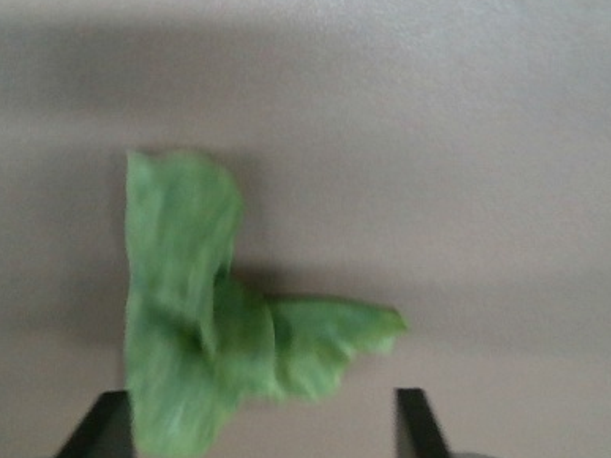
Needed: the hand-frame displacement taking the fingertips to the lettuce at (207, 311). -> Left by 2.2cm, up by 1.1cm, forward by 5.0cm
